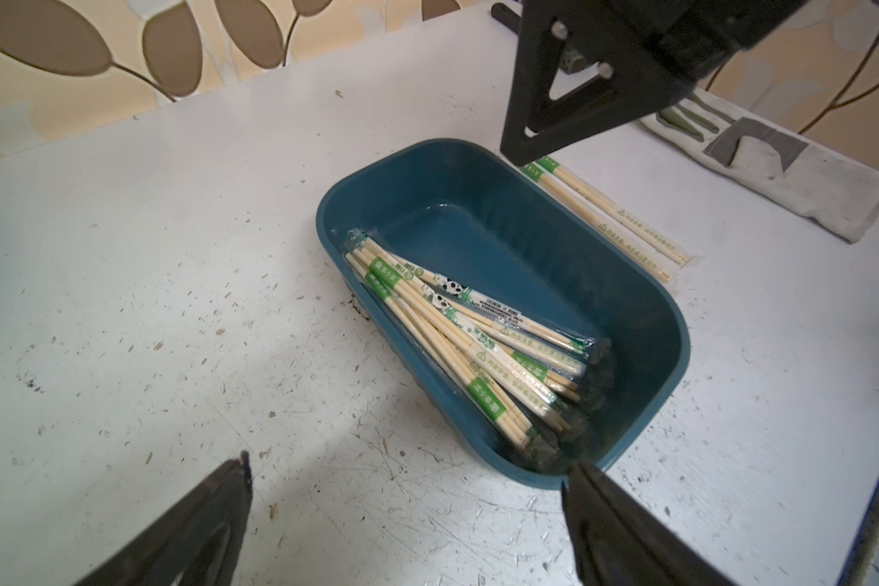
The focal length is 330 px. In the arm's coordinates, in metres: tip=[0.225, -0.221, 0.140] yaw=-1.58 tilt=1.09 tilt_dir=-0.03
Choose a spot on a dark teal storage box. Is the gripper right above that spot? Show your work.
Dark teal storage box: pixel (460, 214)
Spot straight below the gripper: (402, 509)
Offset right in the picture ~ 0.057 m
Offset up in the picture ~ 0.241 m
Picture right, in the arm's axes = (cos(yaw), sin(yaw)) = (cos(-1.58), sin(-1.58)) = (-0.009, -1.000)
Picture up, in the arm's axes = (-sin(yaw), cos(yaw)) = (1.000, -0.009)
Move = offset right * picture right + offset up * picture up = 0.057 * (-0.009, -1.000) + 0.241 * (1.000, -0.009) = (0.240, -0.059) m
Target = tip + move = (0.225, -0.221) + (0.240, -0.059) = (0.465, -0.280) m
Distance to move = sqrt(0.240**2 + (-0.059)**2) = 0.247 m
Lined up (within 0.02 m)? 0.247 >= 0.02, so no
